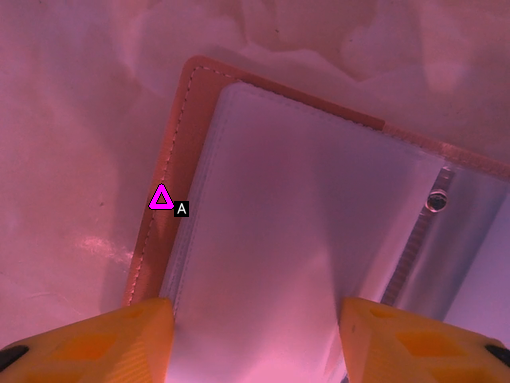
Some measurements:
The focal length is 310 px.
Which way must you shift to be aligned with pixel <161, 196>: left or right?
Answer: left
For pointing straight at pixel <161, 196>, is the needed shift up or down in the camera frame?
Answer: up
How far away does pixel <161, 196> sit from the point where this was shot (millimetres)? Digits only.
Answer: 94
